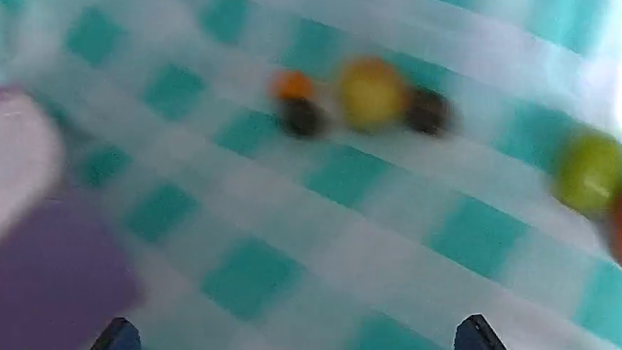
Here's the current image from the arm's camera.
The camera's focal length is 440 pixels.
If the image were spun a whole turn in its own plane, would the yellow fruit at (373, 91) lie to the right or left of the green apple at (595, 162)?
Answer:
left
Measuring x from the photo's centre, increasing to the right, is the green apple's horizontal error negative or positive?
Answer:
positive
